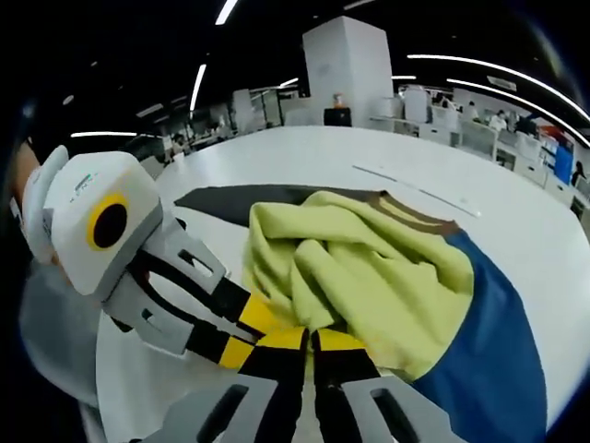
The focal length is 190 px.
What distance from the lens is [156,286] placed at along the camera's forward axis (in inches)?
7.49

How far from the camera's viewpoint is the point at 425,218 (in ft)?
0.75

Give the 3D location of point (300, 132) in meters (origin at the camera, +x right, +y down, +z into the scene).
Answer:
(-0.036, -0.646, 1.076)

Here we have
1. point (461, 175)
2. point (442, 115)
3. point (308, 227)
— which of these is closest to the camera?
point (308, 227)

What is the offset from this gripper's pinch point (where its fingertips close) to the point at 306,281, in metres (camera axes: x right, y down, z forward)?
(-0.011, -0.024, 0.011)

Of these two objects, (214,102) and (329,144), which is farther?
(214,102)

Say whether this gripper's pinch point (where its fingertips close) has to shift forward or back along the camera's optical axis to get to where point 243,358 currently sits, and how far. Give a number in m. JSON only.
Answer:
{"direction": "back", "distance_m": 0.026}

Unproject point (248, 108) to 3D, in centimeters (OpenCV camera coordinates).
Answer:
(-164.7, -371.0, 454.3)

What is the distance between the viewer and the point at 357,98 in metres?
2.18

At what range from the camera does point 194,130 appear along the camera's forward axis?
411.8 centimetres

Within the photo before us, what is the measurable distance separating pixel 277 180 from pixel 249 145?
2.267 feet

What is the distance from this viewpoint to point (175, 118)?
11.995 feet

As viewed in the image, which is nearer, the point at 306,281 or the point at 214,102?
the point at 306,281

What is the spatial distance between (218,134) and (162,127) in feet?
5.53

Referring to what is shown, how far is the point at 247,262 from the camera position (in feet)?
0.62

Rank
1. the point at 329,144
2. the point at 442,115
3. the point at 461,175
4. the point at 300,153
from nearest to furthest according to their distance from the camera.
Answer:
the point at 461,175
the point at 300,153
the point at 329,144
the point at 442,115

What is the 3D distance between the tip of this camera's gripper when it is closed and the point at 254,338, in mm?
56

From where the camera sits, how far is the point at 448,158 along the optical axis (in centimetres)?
47.1

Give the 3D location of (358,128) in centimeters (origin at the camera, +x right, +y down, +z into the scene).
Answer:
(31.6, -66.0, 102.3)

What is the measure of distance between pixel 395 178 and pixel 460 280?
0.27 meters

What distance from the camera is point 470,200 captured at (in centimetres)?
25.8

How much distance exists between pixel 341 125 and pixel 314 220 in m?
2.75

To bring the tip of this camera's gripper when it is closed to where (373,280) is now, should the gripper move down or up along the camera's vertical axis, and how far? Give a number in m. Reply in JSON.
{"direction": "up", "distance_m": 0.023}

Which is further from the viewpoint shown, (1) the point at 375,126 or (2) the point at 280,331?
(1) the point at 375,126

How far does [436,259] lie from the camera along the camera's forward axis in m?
0.15

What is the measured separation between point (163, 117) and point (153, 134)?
1.718ft

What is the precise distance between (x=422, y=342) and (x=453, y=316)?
36 millimetres
